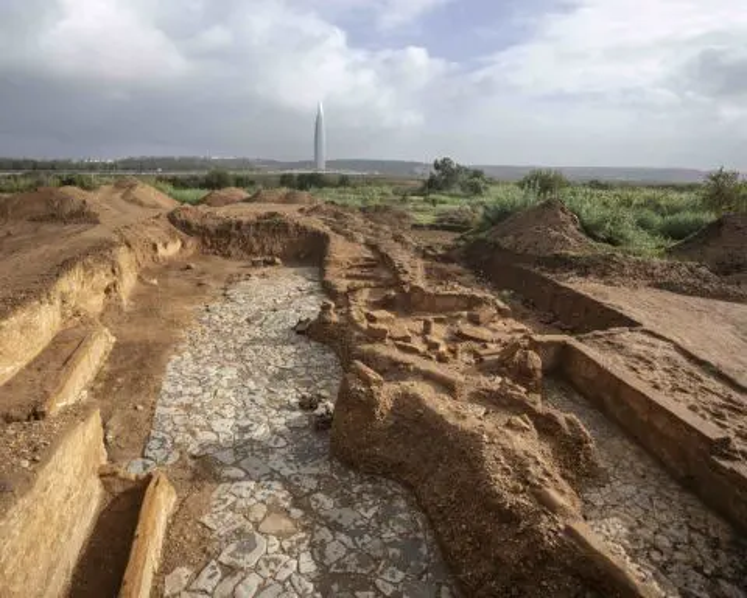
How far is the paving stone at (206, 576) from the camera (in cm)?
337.1
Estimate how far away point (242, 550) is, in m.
3.576
